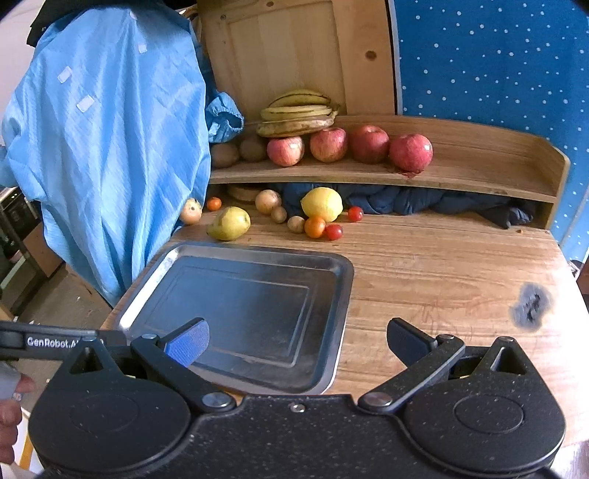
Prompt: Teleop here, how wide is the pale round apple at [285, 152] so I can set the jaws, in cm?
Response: That'd be about 6.1 cm.

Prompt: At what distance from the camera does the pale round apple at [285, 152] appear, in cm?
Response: 42.6 cm.

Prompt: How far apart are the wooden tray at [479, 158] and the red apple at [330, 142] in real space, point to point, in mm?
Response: Roughly 268 mm.

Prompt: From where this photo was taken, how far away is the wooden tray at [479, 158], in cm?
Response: Estimated at 38.7 cm.

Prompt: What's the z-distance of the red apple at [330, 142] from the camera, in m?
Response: Around 0.408 m.

